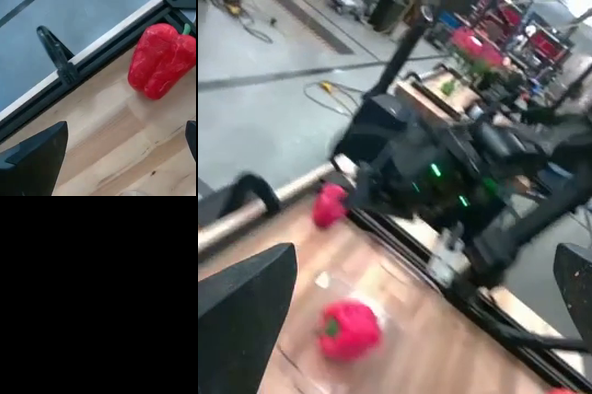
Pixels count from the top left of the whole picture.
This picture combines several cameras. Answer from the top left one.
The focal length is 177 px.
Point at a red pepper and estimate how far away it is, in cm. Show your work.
Location: (165, 51)
Endpoints: (131, 86), (183, 34)
Size in pixels = sqrt((183 - 131)^2 + (86 - 34)^2) = 74 px
Actual size ≈ 7.4 cm
Depth = focal length * actual size / size in pixels = 177 * 7.4 / 74 = 17.7 cm
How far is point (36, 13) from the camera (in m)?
1.33
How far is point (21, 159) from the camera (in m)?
0.06
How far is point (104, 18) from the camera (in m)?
1.18
